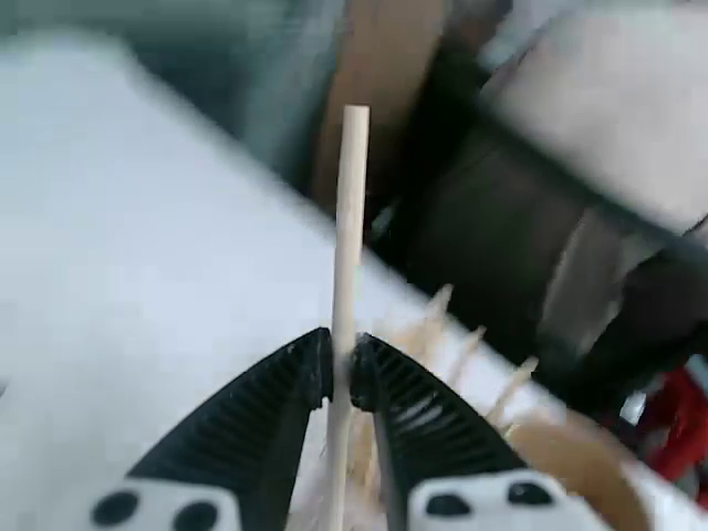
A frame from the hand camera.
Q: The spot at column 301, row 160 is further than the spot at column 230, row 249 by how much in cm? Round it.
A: by 85 centimeters
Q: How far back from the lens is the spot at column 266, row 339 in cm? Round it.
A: 45 centimeters.
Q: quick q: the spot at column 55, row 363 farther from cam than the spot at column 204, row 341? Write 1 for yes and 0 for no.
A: 0
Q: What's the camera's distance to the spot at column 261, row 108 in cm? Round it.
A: About 116 centimeters from the camera.
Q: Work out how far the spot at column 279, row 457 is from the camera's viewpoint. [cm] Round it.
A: It's 9 centimeters away.
